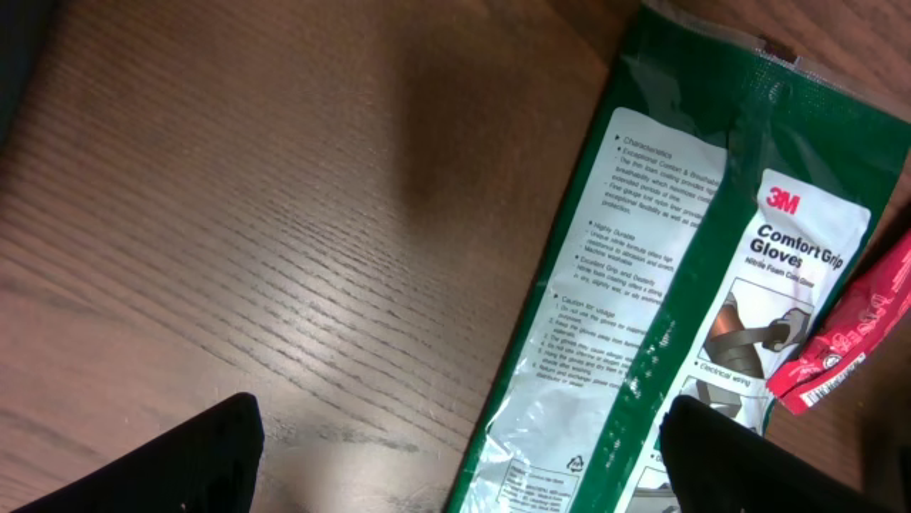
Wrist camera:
sideways move to the red crinkled plastic snack packet at pixel (874, 304)	right by 18 centimeters
jaw tips to the red crinkled plastic snack packet at pixel (874, 304) forward along the gripper's pointing direction	10 centimeters
